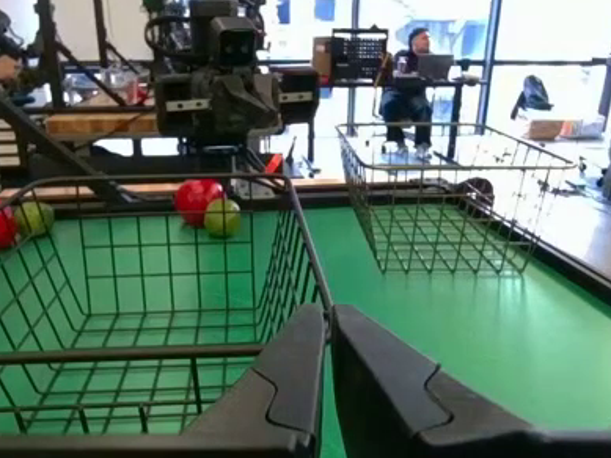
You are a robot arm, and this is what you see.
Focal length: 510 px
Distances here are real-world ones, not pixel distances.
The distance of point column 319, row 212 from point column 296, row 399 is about 69.4 cm.
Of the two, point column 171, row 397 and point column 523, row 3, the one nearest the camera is point column 171, row 397.
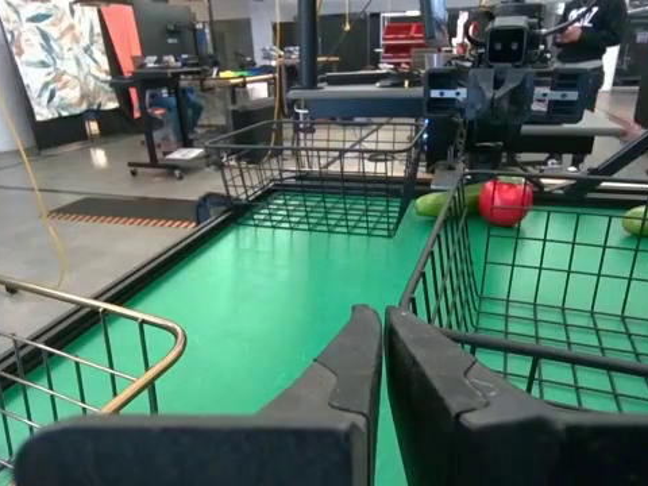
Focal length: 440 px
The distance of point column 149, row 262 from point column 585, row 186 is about 64.7 cm.
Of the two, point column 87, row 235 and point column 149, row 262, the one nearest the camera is point column 149, row 262.
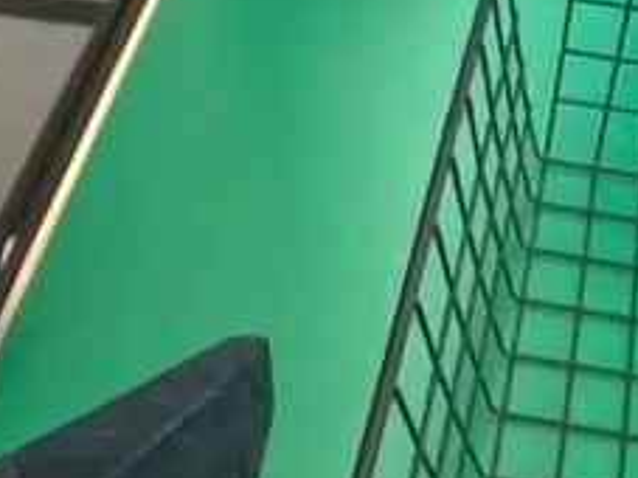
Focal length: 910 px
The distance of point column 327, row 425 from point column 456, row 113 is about 14.8 cm.
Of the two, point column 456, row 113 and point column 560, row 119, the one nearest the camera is point column 456, row 113.
